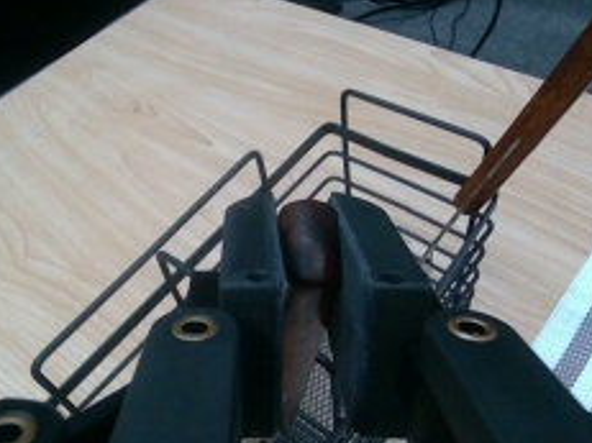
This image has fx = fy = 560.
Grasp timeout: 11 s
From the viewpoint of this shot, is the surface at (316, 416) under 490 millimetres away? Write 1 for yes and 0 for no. 1
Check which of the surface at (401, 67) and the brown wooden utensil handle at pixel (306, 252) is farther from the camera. the surface at (401, 67)
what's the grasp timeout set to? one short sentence The grasp timeout is 11 s.
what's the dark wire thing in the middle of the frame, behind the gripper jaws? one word Basket
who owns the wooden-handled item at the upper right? I can't tell who owns it from the photo.
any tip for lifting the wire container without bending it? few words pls Grip the thick rim gently
